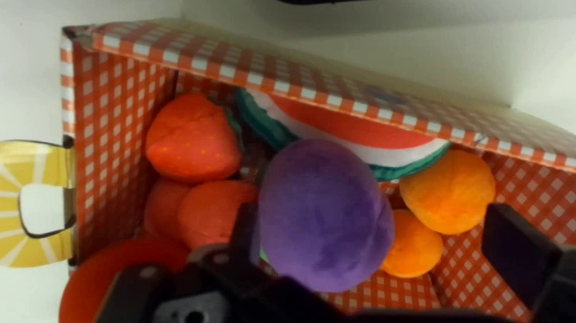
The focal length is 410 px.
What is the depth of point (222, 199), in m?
0.230
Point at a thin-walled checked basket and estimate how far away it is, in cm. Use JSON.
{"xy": [109, 128], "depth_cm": 20.7}
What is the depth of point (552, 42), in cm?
25.2
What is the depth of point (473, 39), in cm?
25.2
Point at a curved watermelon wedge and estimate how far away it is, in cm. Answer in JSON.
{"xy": [343, 128], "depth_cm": 22.7}
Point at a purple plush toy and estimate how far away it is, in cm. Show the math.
Position in the image: (323, 216)
Opposite edges: (260, 186), (390, 248)
Apparent span = √((390 - 260)² + (248 - 186)²) = 144 px
True span ≈ 7.3 cm
Distance from the camera = focal length × true span / apparent span = 410 × 7.3 / 144 = 20.8 cm
